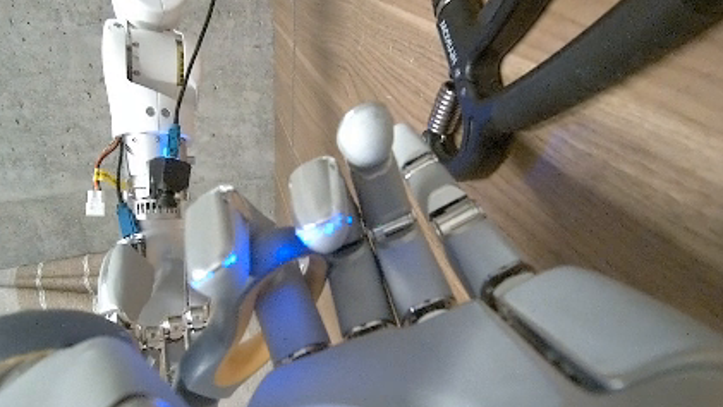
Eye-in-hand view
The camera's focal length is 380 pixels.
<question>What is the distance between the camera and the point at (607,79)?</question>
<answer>I'd say 15.5 centimetres.</answer>
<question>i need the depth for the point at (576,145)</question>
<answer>Depth: 18.3 centimetres.</answer>
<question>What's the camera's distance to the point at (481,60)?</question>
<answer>Looks like 21.2 centimetres.</answer>
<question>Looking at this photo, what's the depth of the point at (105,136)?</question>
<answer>Its depth is about 83.8 centimetres.</answer>
